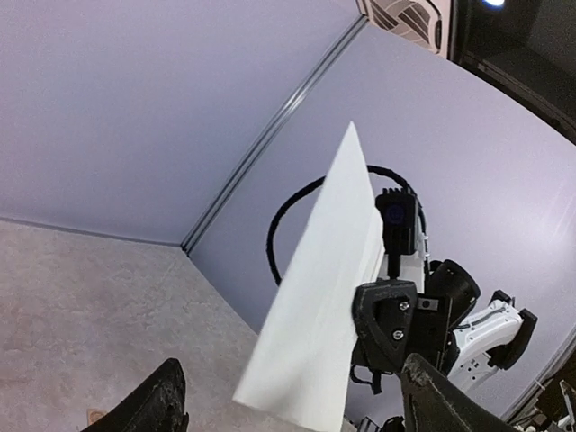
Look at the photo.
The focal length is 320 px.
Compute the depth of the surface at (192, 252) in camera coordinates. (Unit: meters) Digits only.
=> 0.998
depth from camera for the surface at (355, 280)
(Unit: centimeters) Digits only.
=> 16.3
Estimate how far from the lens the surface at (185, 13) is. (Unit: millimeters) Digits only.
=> 506
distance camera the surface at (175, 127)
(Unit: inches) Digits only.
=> 26.6
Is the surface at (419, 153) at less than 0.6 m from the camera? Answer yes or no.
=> no
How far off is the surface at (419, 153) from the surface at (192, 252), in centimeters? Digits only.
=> 74.7
